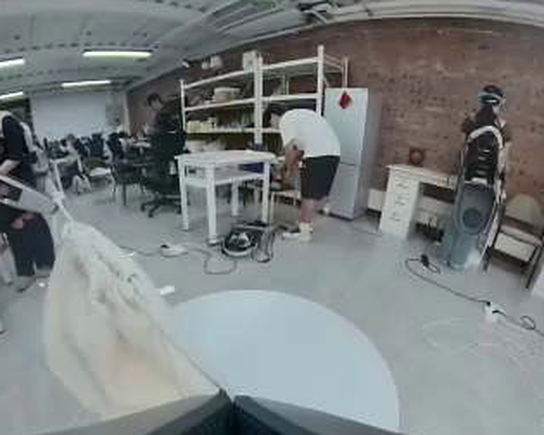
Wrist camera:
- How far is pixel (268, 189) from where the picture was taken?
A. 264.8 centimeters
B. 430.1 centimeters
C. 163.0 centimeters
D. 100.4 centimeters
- A.
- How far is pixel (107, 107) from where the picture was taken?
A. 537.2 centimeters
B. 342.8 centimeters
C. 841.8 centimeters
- A.
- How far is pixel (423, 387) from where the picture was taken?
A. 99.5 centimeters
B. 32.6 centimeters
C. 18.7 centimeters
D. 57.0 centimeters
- A.
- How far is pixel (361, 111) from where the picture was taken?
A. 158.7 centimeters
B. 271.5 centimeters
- B.
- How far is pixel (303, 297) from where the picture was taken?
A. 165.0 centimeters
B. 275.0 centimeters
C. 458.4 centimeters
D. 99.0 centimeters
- A.
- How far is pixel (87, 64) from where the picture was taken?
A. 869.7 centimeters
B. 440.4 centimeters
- B.
